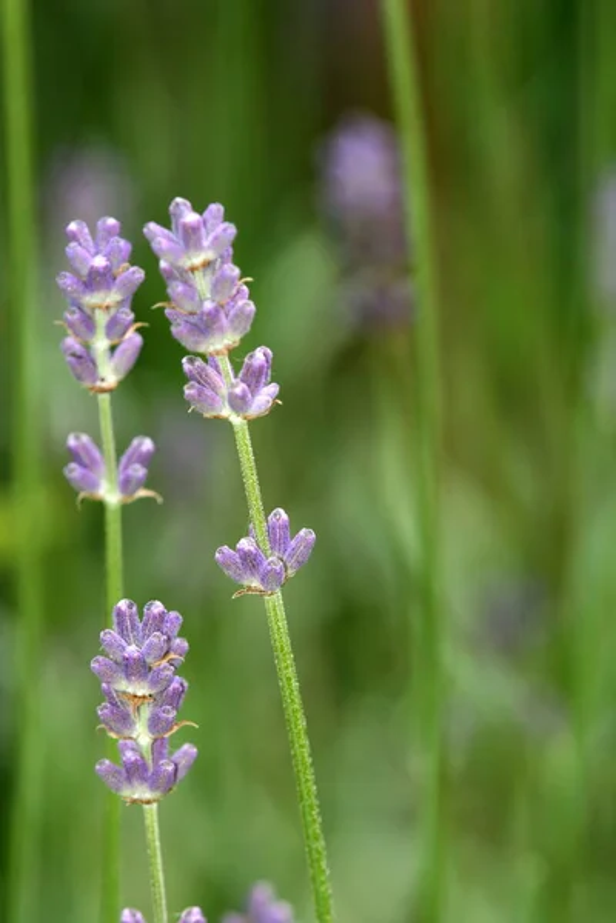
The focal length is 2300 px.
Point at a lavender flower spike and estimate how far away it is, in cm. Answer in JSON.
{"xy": [143, 702], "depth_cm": 31.1}
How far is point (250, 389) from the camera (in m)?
0.314
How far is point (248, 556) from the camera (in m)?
0.309
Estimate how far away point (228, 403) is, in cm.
30.9
